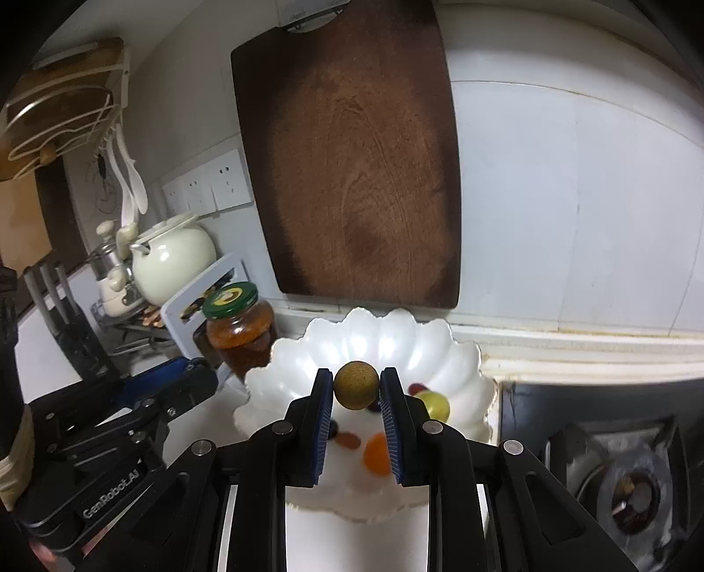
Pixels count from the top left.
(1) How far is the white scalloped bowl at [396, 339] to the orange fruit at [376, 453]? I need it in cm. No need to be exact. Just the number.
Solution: 18
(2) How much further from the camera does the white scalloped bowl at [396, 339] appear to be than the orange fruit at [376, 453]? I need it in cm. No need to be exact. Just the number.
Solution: 15
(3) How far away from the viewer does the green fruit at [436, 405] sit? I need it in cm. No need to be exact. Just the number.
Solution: 26
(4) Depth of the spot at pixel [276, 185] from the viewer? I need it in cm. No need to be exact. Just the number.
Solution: 32
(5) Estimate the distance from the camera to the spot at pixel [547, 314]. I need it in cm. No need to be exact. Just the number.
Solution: 31
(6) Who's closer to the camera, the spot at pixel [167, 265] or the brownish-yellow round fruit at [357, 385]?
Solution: brownish-yellow round fruit at [357, 385]
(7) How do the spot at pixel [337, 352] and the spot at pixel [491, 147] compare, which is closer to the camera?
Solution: spot at pixel [491, 147]
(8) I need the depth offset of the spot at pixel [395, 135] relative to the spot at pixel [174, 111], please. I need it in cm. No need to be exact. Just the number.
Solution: -8
